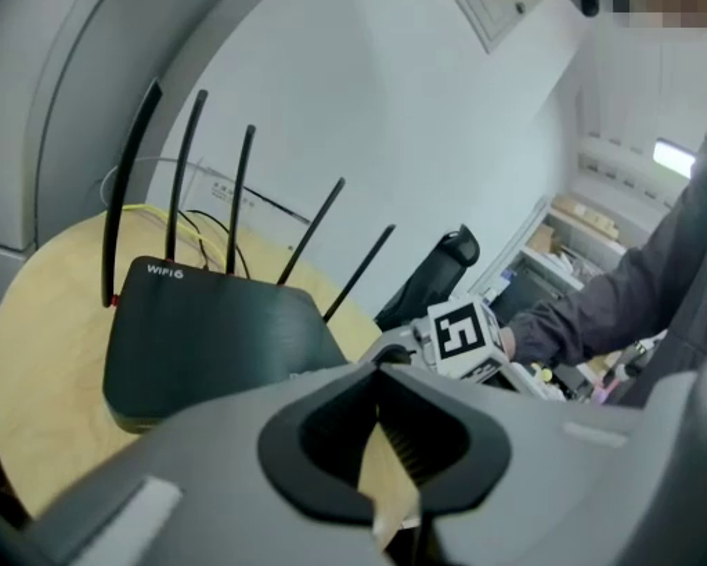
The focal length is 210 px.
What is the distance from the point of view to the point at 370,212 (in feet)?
1.967

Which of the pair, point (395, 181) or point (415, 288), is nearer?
point (395, 181)

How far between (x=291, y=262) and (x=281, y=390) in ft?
0.852

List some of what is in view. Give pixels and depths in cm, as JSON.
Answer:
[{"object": "router", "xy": [205, 348], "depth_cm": 16.6}]

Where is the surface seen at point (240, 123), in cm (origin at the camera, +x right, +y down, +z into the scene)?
(-25.3, -33.6, 35.4)

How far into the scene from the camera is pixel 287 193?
48.6 cm

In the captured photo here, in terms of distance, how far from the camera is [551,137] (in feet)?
3.168

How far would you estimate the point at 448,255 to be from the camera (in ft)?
3.472

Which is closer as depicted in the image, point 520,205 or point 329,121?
point 329,121

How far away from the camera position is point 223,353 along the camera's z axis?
175 mm

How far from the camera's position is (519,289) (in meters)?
1.427

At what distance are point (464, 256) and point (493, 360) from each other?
3.487 ft

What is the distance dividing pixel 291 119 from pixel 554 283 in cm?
215.7

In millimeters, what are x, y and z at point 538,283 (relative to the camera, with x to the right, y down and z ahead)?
(1700, 26, 1507)

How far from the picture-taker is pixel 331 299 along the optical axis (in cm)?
47.6

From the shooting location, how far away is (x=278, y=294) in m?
0.296

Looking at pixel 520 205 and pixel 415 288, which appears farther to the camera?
pixel 520 205

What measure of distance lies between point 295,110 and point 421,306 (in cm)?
101.8
